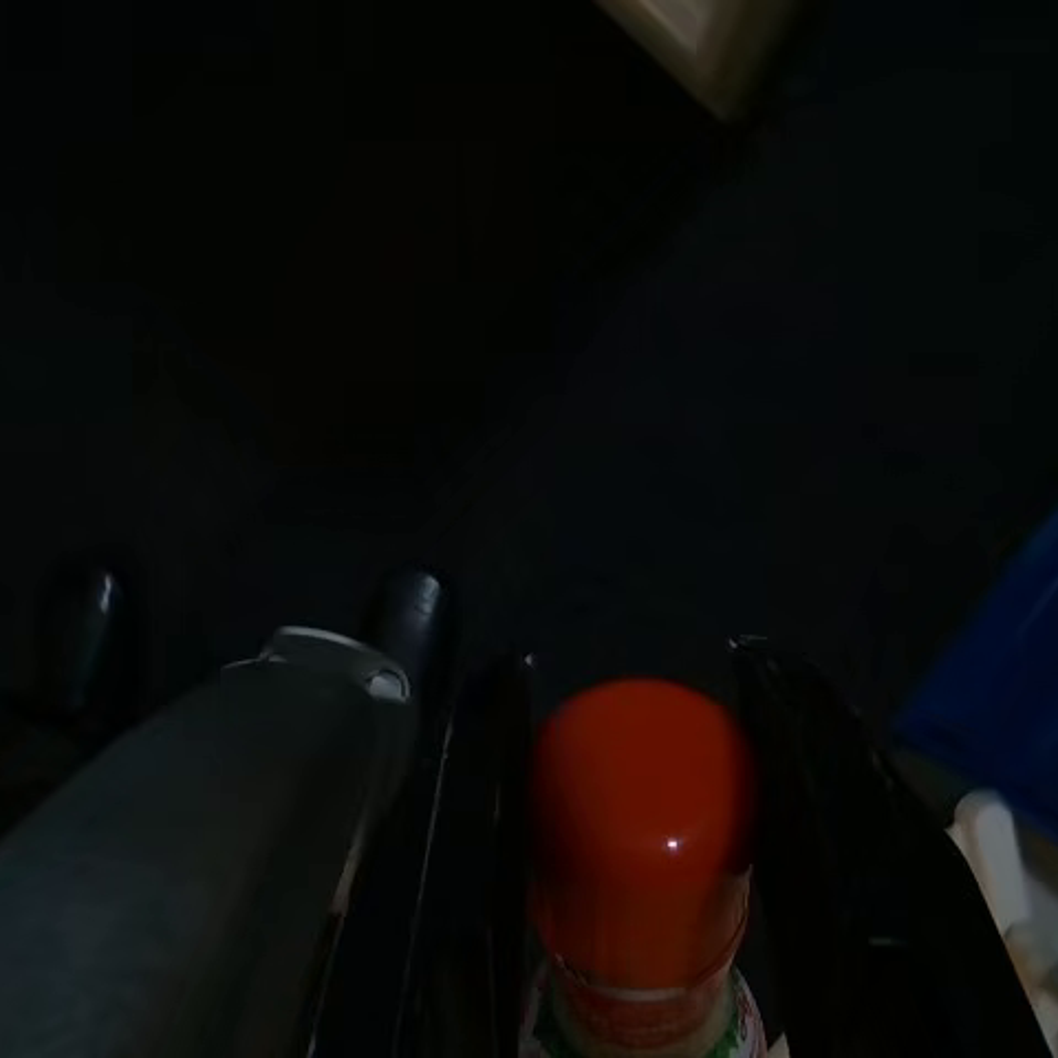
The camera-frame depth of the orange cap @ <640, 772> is 0.08 m.
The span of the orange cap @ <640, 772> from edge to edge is 0.02 m.
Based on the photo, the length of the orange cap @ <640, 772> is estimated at 0.03 m.
